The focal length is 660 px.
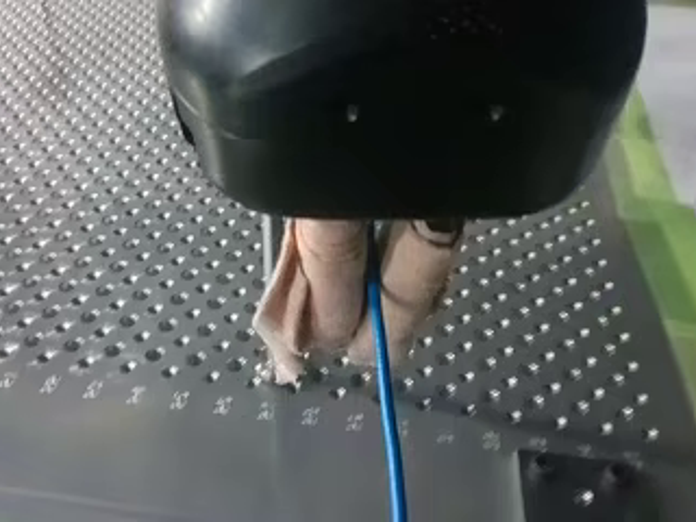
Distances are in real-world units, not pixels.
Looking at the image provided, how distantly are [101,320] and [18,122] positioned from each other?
0.228 metres

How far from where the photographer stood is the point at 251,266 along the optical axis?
1.212ft

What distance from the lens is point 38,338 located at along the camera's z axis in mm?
320

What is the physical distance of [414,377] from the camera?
1.026ft

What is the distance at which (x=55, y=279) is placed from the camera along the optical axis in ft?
1.152

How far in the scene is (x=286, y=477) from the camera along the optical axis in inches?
10.52

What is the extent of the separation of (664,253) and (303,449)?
253 millimetres

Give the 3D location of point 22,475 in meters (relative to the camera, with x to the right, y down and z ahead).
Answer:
(-0.131, 0.086, 0.261)

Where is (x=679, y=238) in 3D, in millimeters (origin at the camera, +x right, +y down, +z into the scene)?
(202, -14, 412)

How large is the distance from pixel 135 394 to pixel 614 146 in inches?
15.07

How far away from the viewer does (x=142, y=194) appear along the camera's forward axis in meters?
0.419

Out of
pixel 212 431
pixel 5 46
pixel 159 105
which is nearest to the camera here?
pixel 212 431

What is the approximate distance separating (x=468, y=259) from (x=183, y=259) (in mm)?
163

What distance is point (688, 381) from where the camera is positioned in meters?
0.321

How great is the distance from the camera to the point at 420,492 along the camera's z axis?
26.6cm

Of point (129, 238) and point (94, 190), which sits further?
point (94, 190)

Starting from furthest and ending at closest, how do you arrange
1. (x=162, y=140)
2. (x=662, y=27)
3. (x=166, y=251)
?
(x=662, y=27) → (x=162, y=140) → (x=166, y=251)

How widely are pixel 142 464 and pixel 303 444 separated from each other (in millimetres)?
67

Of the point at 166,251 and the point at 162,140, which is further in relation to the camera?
the point at 162,140

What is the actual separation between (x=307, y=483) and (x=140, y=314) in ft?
0.426

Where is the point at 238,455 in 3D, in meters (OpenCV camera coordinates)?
(-0.046, 0.082, 0.274)

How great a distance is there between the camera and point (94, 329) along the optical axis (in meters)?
0.325

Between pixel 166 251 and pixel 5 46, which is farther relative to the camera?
pixel 5 46
